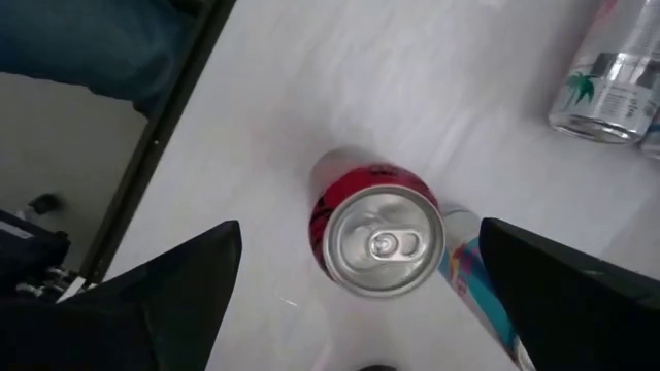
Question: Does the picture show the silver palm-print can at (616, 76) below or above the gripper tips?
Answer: In the picture, the silver palm-print can at (616, 76) is above the gripper tips.

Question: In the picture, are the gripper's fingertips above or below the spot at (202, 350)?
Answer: In the picture, the gripper's fingertips are above the spot at (202, 350).

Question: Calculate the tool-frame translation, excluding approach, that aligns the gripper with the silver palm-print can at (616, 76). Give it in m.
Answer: Go 0.179 metres to the right and 0.047 metres up.

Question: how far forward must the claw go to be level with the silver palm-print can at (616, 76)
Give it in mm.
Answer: 135 millimetres along the approach axis.

